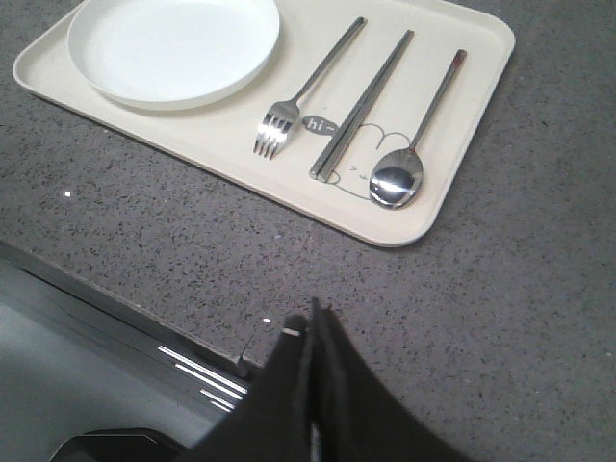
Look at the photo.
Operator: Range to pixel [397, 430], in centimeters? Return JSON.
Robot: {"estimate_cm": 6.7}
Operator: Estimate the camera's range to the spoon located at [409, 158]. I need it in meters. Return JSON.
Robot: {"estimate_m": 0.350}
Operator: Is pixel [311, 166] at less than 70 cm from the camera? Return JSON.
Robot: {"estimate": true}
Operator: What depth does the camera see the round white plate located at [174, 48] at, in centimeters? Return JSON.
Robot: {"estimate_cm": 42.7}
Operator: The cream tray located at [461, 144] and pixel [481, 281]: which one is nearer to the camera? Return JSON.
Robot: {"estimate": "pixel [481, 281]"}
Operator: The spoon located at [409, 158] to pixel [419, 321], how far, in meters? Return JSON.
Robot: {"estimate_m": 0.121}
